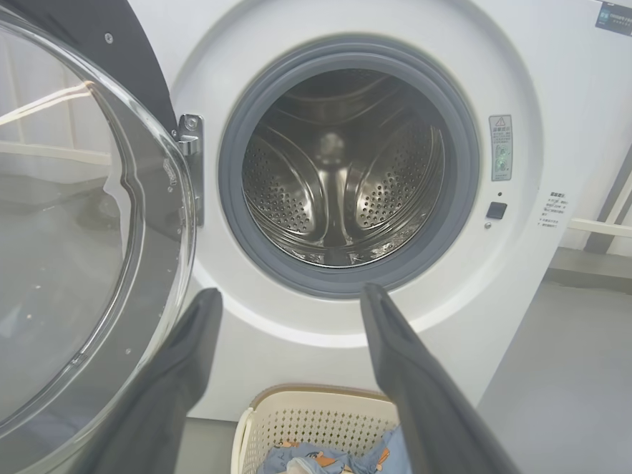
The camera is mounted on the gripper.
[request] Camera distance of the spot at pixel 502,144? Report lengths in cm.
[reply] It's 46.0 cm away.
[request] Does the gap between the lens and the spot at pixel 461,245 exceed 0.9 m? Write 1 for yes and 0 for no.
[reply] 0
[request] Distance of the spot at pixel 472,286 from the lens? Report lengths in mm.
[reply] 531 mm, roughly.
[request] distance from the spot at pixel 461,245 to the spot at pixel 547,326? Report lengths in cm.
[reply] Around 89.8 cm.
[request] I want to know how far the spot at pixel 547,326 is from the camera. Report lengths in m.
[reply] 1.162 m, roughly.
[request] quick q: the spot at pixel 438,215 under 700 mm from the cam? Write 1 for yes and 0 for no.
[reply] 1
